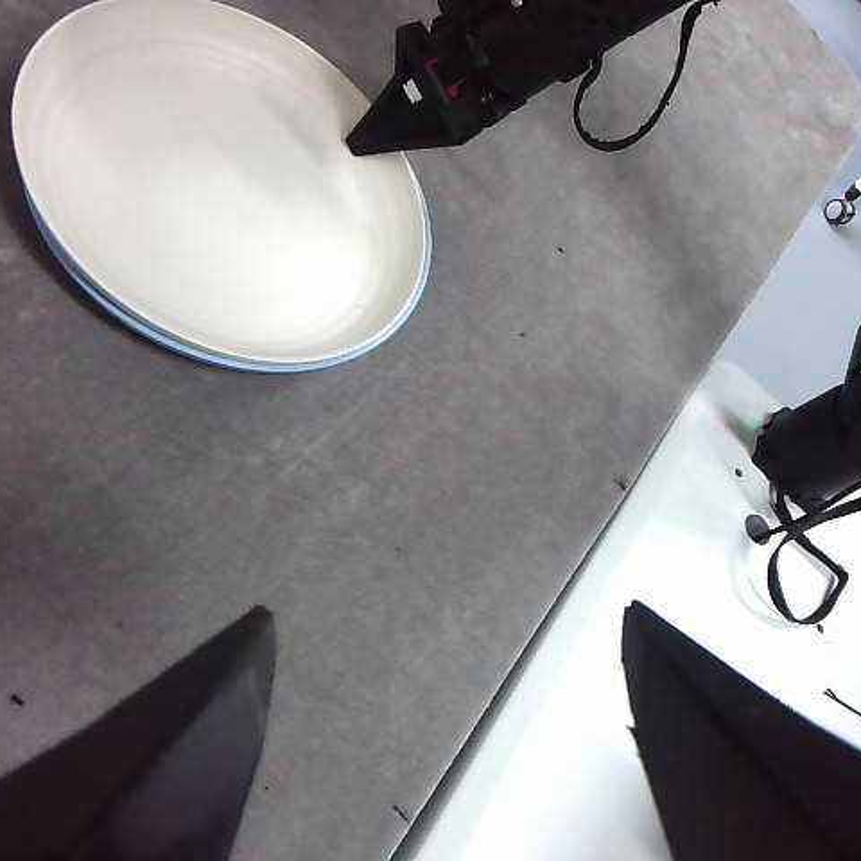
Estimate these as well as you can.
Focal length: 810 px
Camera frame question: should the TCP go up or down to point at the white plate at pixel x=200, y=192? To point straight at the white plate, the robot's hand shifts in its camera picture up.
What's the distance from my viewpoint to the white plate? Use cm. The range from the camera to the white plate is 41.6 centimeters.
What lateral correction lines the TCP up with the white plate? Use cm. The left/right gap between the gripper fingers and the white plate measures 12.9 centimeters left.
